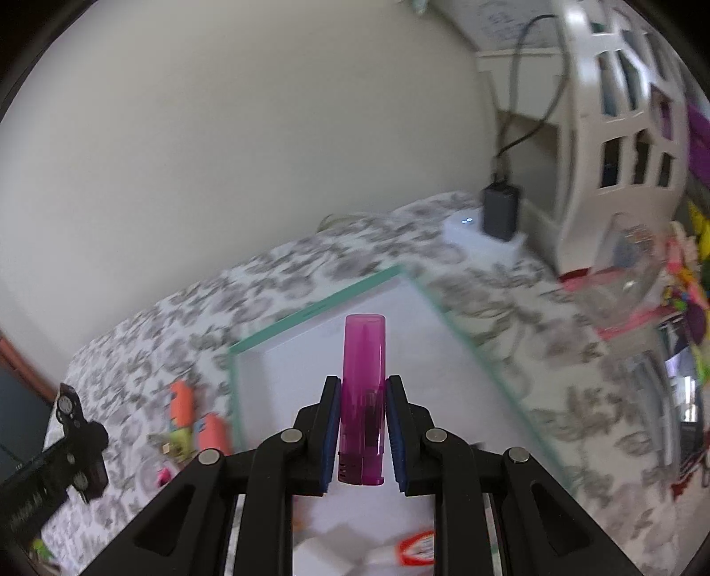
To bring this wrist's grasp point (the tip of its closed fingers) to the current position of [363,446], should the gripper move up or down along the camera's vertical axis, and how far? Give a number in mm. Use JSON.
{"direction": "down", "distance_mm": 21}

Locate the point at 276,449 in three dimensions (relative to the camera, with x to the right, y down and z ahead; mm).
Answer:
(-24, 40, 69)

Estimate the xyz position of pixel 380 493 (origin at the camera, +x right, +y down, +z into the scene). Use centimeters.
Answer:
(1.7, 14.7, 18.6)

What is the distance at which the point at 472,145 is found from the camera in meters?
0.43

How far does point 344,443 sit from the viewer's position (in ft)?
0.35

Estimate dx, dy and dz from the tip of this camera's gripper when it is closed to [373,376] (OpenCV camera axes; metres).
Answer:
(0.005, -0.009, -0.014)

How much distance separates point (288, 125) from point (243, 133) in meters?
0.08

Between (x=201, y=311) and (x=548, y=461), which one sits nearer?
(x=548, y=461)

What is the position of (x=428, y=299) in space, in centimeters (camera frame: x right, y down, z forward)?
(7.2, -1.4, 27.9)

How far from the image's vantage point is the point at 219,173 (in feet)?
1.32

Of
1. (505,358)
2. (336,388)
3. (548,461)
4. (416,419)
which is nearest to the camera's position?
(416,419)

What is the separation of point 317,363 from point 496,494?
246 mm

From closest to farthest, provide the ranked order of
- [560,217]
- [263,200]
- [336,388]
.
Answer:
[336,388], [560,217], [263,200]

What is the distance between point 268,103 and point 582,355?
1.841ft

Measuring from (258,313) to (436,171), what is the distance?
415 mm

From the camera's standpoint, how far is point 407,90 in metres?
0.35

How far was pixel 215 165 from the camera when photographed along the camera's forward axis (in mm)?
389

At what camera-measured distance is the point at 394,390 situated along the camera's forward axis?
0.10 m

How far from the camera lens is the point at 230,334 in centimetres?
36.0

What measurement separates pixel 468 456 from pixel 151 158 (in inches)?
23.73

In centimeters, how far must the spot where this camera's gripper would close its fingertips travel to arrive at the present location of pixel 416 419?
4.5

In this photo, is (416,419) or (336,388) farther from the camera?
(336,388)

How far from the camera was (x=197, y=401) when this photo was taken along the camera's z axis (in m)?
0.30

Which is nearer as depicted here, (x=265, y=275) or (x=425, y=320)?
(x=425, y=320)

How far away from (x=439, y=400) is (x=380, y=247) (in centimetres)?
25.1

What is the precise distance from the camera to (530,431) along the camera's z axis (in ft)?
0.55

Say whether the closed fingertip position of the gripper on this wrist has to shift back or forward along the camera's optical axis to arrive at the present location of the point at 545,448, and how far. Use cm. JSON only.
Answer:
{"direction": "forward", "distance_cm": 2.3}
